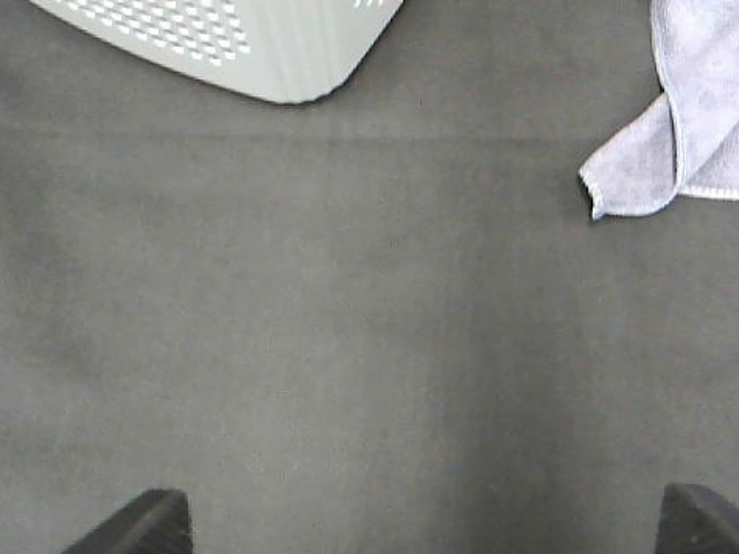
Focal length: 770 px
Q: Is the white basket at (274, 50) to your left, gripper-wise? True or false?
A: true
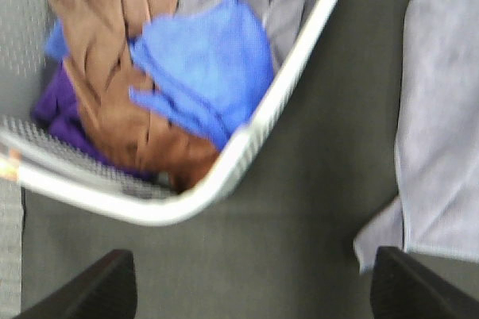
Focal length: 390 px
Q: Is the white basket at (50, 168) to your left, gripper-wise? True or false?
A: true
